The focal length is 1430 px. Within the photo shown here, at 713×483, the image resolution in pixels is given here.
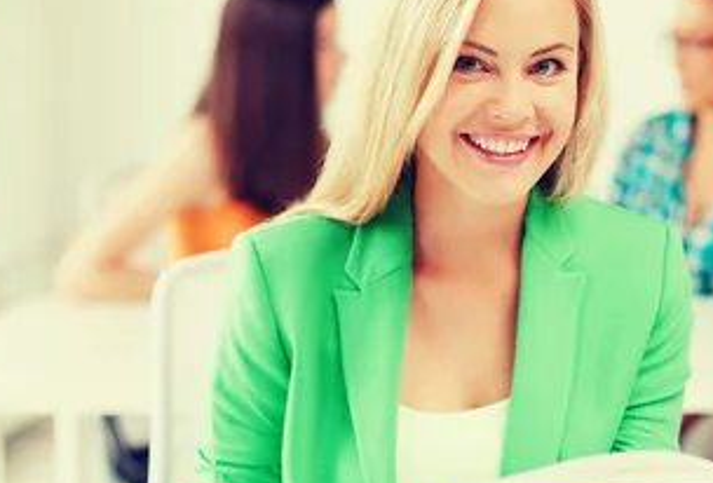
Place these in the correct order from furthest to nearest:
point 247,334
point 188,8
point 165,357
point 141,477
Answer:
1. point 188,8
2. point 141,477
3. point 165,357
4. point 247,334

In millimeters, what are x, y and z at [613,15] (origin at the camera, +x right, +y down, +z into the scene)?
(528, -467, 2915)

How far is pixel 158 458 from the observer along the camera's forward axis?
1.49 m

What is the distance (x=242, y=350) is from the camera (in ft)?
3.96

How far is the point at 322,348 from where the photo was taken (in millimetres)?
1204

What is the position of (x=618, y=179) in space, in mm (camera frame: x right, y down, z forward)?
(534, -127, 2893)

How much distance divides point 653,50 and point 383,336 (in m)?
1.87

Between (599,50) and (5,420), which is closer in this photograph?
(599,50)

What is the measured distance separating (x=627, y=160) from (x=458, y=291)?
67.3 inches

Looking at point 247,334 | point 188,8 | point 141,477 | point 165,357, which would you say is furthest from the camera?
point 188,8

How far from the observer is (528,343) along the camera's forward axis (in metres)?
1.22

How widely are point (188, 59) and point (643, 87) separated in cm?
94

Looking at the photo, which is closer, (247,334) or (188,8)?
(247,334)

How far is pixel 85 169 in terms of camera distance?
298 cm

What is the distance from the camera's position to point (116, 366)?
2.09m

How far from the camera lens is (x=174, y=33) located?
298cm

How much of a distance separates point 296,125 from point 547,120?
133cm

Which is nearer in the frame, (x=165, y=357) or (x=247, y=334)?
(x=247, y=334)

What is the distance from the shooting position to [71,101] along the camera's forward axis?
2976 millimetres

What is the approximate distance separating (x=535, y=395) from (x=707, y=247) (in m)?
1.59

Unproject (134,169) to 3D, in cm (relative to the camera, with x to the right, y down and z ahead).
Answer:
(-42, -14, 279)

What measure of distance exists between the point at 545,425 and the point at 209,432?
288mm

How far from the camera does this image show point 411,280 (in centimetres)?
126
